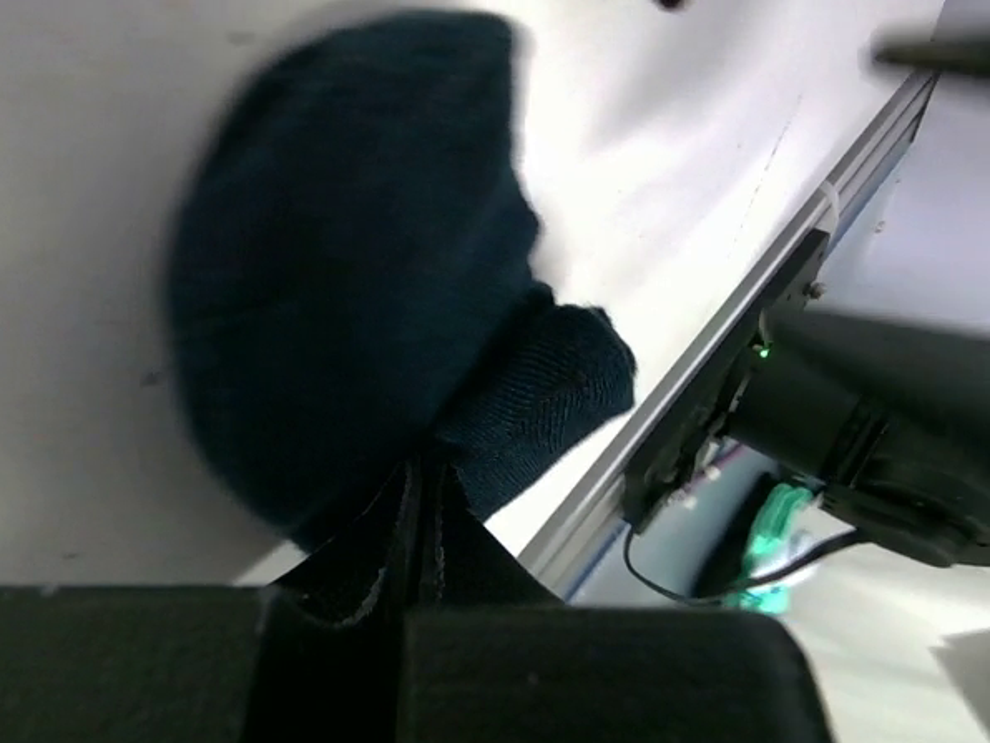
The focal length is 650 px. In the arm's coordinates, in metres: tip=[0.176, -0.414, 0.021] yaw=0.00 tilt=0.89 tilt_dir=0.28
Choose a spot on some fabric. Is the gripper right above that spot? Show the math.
Fabric: at (361, 311)
Where the gripper would land: (396, 453)
Error right in the image: about -0.012 m
Error up in the image: about 0.047 m
Image right, in the arm's axes = (cos(yaw), sin(yaw)) = (cos(0.00), sin(0.00)) = (1.000, 0.000)
Image up, in the arm's axes = (-sin(yaw), cos(yaw)) = (0.000, 1.000)
Move = error right * image right + error up * image up = -0.012 * (1.000, 0.000) + 0.047 * (0.000, 1.000) = (-0.012, 0.047) m
Goal = tip + move = (0.176, -0.414) + (-0.012, 0.047) = (0.164, -0.367) m
Distance to move = sqrt((-0.012)^2 + 0.047^2) = 0.049 m
Lined up (within 0.02 m)? 0.049 >= 0.02, so no
